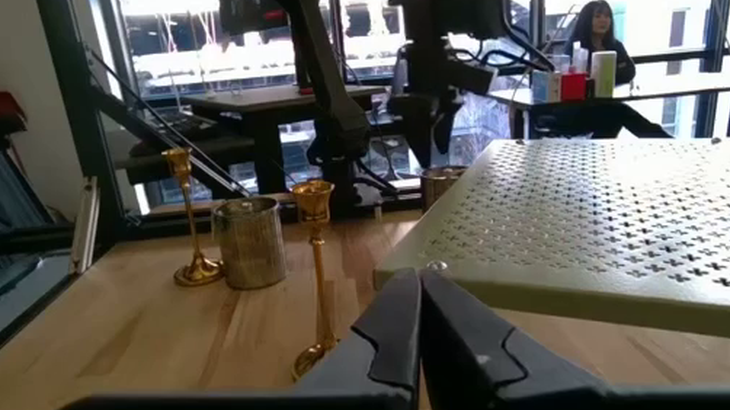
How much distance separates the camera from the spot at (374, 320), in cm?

7.8 cm from the camera.

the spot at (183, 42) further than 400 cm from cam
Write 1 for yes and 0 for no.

0

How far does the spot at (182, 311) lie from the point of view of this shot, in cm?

Close to 52.0 cm.

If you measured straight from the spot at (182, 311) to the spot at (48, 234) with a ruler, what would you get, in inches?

It comes to 16.0 in.

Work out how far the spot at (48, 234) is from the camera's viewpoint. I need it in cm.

I'd say 77.1 cm.

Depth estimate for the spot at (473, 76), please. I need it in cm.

Depth: 57.7 cm.

